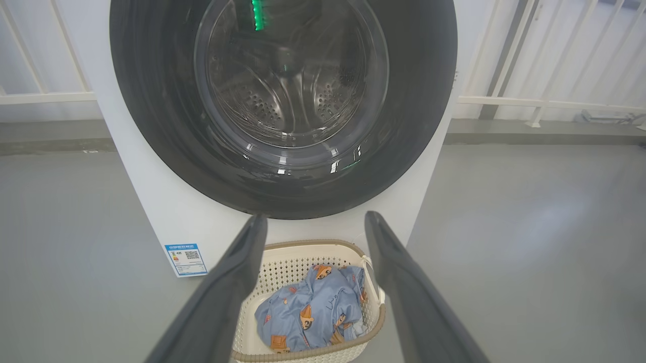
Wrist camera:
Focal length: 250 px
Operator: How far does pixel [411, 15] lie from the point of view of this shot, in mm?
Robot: 323 millimetres
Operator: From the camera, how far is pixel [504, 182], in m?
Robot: 1.045 metres
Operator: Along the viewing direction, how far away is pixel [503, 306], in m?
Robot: 0.572 metres
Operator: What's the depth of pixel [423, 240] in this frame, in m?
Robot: 0.739 metres
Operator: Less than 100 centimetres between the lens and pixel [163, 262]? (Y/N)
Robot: Y
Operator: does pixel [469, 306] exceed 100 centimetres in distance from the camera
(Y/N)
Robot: N
